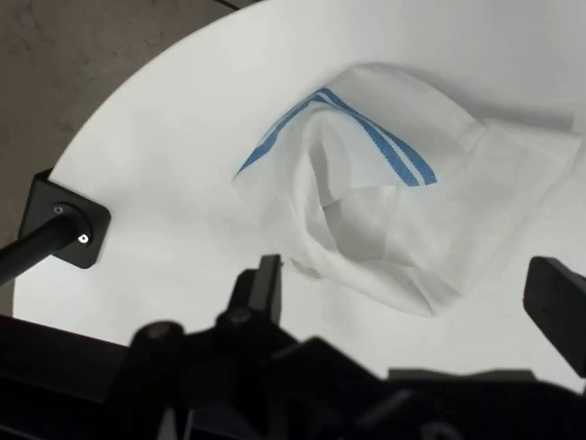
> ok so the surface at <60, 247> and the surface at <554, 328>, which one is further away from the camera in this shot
the surface at <60, 247>
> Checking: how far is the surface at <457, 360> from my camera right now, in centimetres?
approx. 49.2 centimetres
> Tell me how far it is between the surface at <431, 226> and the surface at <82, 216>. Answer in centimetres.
approx. 35.3 centimetres
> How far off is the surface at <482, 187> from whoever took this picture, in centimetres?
approx. 36.7 centimetres
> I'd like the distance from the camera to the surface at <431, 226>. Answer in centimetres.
approx. 38.5 centimetres
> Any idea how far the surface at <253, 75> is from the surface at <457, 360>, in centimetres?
approx. 37.4 centimetres
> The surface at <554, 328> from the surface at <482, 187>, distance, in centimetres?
approx. 24.9 centimetres
